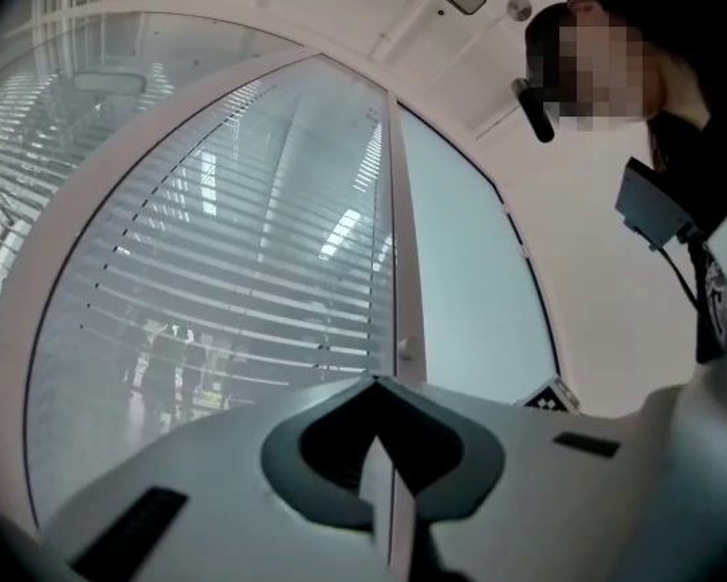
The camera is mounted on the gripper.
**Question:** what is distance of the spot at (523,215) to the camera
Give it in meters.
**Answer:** 1.217 meters

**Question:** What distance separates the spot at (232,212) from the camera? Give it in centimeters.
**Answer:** 22.3 centimeters

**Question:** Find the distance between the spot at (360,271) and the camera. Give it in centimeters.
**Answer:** 29.5 centimeters

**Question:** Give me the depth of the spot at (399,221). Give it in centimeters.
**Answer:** 36.4 centimeters

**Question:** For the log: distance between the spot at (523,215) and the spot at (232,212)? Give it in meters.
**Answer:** 1.770 meters

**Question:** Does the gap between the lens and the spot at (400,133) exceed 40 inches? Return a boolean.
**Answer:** false

